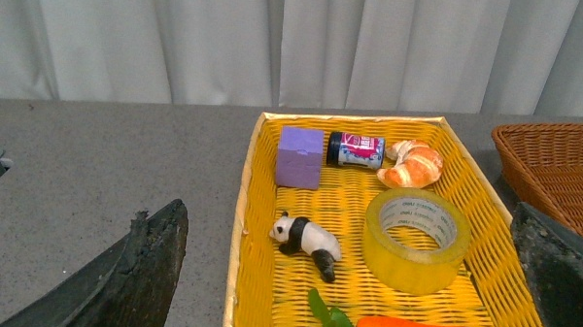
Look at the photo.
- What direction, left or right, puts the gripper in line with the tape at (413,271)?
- Right.
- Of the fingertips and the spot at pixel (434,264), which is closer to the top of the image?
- The fingertips.
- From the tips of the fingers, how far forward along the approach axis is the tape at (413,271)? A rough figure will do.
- 19 centimeters.
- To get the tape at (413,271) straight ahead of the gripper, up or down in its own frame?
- Down.
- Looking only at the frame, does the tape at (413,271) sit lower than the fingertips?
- Yes.
